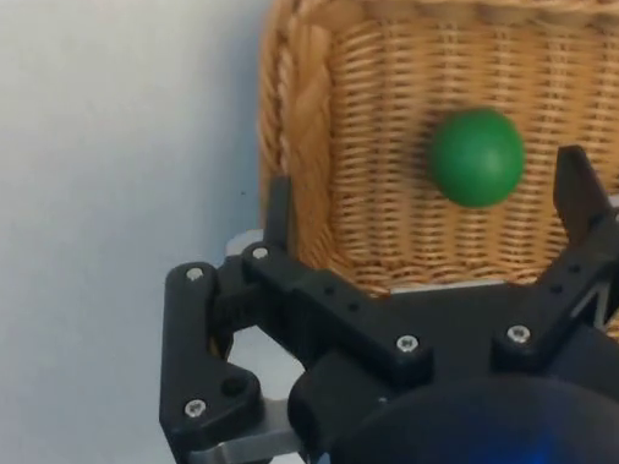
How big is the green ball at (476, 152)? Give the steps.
True size ~ 4.3 cm
Edges: (476, 109), (476, 206)
Size in pixels = 206 - 109 = 97 px
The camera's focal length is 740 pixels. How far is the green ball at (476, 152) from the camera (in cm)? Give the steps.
Distance = focal length * true size / size in pixels = 740 * 4.3 / 97 = 32.8 cm
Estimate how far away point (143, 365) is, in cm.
45.4
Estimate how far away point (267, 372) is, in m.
0.46
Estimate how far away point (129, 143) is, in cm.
36.8
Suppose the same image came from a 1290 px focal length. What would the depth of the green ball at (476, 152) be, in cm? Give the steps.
Distance = focal length * true size / size in pixels = 1290 * 4.3 / 97 = 57.2 cm
